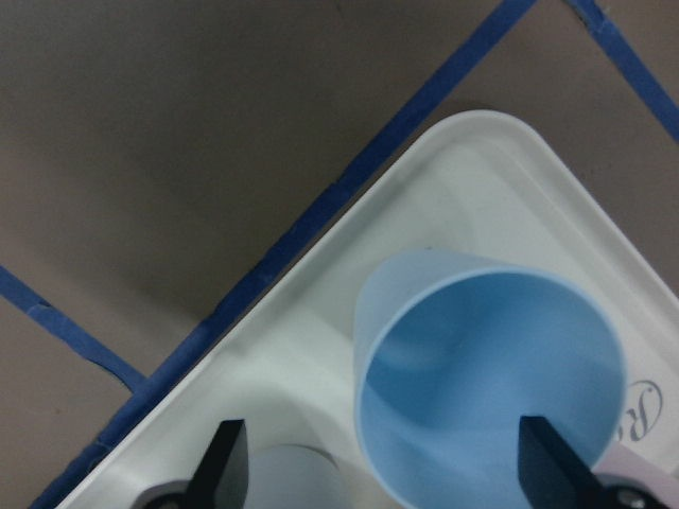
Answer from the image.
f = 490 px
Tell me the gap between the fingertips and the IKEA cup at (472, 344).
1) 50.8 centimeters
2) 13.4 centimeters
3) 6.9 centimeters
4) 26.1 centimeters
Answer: 3)
